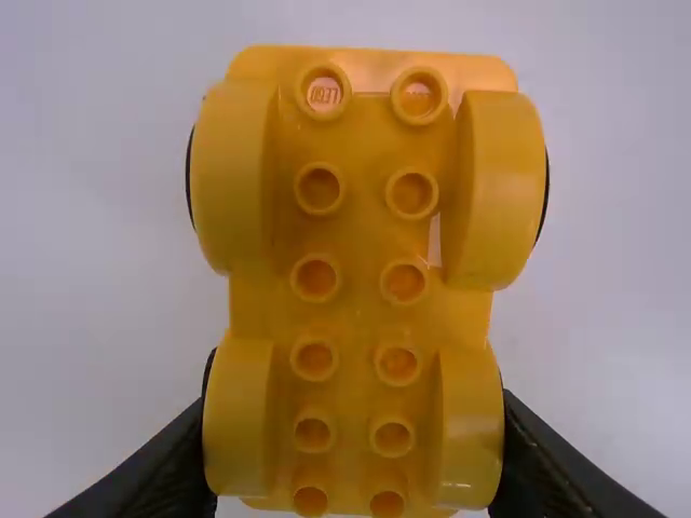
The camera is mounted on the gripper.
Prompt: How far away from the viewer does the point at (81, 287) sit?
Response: 0.180 meters

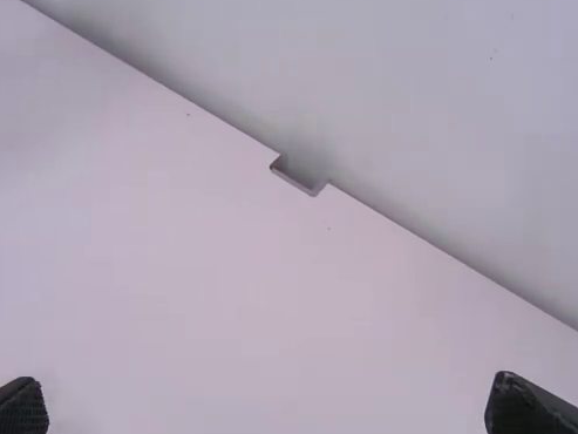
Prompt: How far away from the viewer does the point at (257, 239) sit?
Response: 0.468 meters

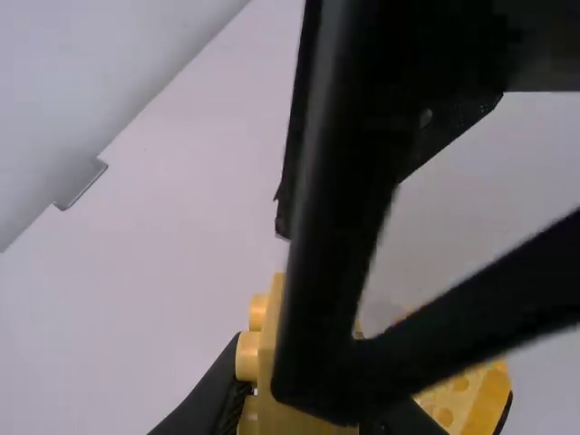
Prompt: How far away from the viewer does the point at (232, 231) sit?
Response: 0.285 meters

